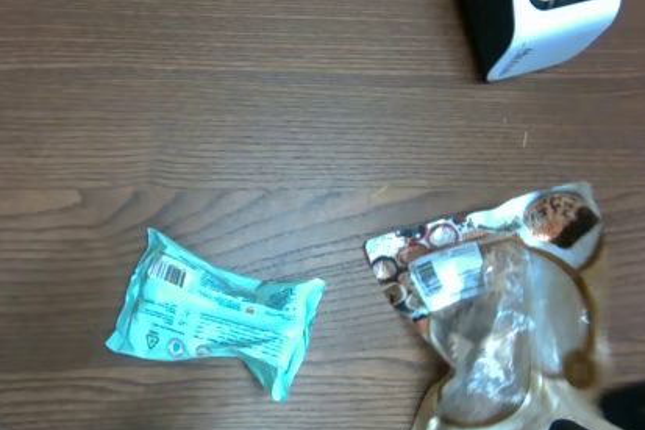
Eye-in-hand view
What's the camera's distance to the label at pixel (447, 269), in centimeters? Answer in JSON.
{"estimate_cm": 38.9}
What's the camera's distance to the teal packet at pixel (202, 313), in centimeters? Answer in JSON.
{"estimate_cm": 32.7}
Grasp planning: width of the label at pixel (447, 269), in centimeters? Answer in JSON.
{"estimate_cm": 3.9}
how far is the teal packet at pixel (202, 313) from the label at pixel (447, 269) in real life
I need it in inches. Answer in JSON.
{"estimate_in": 7.6}
